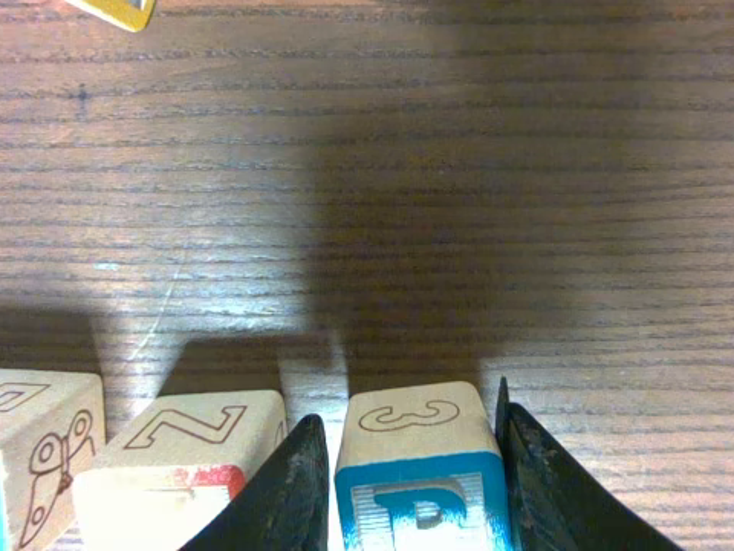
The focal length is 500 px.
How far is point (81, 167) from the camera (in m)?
0.10
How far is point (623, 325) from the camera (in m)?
0.11
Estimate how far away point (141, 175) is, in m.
0.10
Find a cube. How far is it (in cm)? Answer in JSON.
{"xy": [418, 469], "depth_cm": 8.0}
